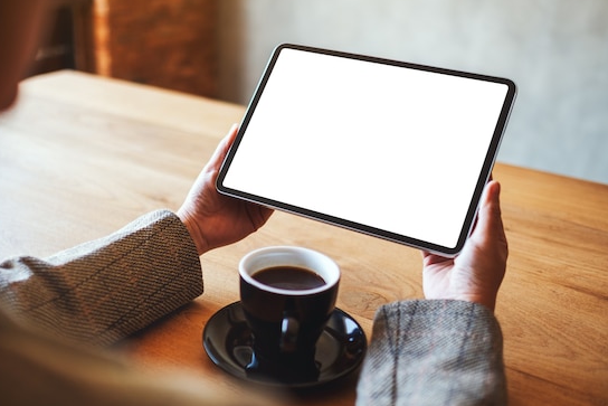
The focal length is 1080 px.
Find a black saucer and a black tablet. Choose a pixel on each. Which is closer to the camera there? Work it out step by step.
Black saucer: pixel (328, 356), depth ≈ 93.1 cm
Black tablet: pixel (371, 143), depth ≈ 105.5 cm
Depths: 93.1 < 105.5
Closer to the camera: black saucer
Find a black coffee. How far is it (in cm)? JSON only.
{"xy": [290, 277], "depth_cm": 93.5}
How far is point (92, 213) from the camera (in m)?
1.22
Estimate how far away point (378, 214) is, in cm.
102.4
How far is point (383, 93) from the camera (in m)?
1.07
